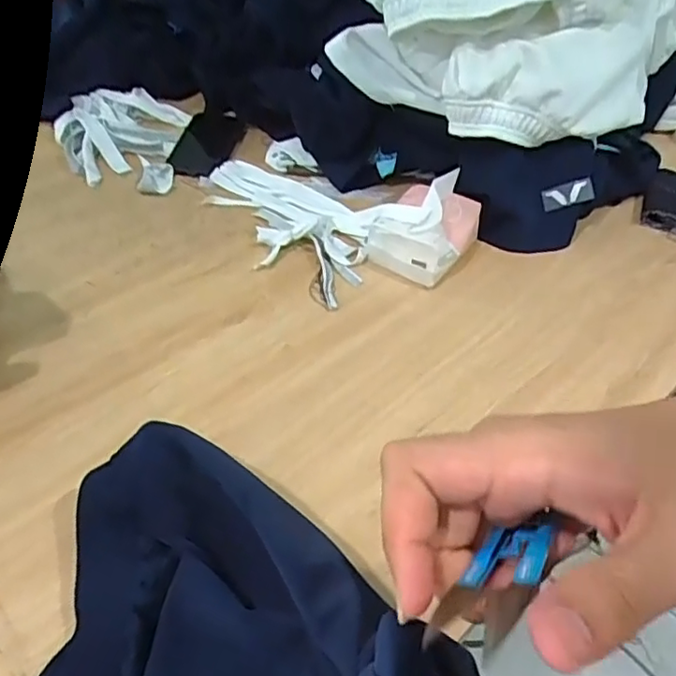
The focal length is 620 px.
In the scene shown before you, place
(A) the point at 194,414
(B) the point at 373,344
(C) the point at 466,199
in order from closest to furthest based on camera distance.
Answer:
(A) the point at 194,414
(B) the point at 373,344
(C) the point at 466,199

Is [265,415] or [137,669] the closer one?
[137,669]

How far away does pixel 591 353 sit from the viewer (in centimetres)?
63.6

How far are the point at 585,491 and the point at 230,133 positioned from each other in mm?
883

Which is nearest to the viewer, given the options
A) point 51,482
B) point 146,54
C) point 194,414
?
point 51,482

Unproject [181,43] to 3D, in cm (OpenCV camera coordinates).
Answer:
(-24.1, -45.3, 95.6)

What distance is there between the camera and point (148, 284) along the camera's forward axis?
691 millimetres

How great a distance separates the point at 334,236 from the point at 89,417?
1.151ft

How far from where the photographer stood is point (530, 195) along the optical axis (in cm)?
75.7

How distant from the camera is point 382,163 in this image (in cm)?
82.9

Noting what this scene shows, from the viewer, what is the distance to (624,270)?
0.73 m

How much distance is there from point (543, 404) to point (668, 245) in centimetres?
33.9

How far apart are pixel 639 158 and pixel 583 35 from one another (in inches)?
7.47

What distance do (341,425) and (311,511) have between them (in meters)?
0.09

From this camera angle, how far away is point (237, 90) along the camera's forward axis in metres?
0.89

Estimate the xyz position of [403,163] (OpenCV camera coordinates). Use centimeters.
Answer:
(8.7, -23.3, 83.0)

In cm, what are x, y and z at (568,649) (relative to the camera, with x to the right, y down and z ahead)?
(6.4, 8.7, 17.3)

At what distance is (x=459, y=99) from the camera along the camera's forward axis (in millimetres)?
710

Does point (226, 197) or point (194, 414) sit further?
point (226, 197)

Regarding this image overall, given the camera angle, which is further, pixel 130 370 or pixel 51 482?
pixel 130 370

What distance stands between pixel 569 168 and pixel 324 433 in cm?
45.8

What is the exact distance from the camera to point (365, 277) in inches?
27.99

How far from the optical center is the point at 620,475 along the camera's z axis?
0.20m
